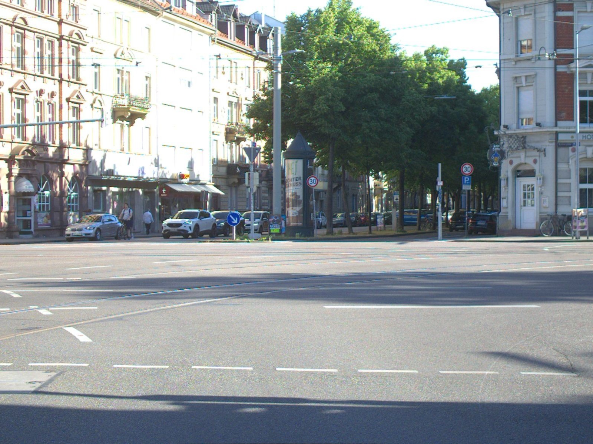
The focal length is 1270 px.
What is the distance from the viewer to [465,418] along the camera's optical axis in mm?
8805

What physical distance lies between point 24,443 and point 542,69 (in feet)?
175

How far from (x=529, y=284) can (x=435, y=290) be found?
2317mm

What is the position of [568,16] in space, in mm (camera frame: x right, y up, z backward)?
(12312, 9265, -57590)

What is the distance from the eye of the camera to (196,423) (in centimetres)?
834

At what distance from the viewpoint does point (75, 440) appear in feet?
25.4

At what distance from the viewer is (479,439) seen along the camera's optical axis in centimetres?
816

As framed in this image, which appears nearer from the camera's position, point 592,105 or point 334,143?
point 592,105

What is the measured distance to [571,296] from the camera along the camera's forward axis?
62.4 ft

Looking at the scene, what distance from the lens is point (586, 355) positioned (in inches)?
484

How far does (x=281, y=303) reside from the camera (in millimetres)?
17437

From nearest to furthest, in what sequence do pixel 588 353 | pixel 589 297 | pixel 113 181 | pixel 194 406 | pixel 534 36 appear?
pixel 194 406 → pixel 588 353 → pixel 589 297 → pixel 534 36 → pixel 113 181

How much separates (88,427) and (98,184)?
69032 millimetres

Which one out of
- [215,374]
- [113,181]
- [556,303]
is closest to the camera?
[215,374]

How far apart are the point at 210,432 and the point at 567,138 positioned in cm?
5143

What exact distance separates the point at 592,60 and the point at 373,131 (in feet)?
48.2

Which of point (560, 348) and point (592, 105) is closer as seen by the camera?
point (560, 348)

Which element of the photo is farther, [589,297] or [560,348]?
[589,297]

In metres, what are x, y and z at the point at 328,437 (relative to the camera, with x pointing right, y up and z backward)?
(0.20, -1.34, -7.94)

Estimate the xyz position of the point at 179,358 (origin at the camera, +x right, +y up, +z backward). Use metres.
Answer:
(-1.06, -1.23, -11.49)

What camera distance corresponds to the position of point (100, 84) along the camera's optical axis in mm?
76757

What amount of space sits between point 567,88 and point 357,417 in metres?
50.9

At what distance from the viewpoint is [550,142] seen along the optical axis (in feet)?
191
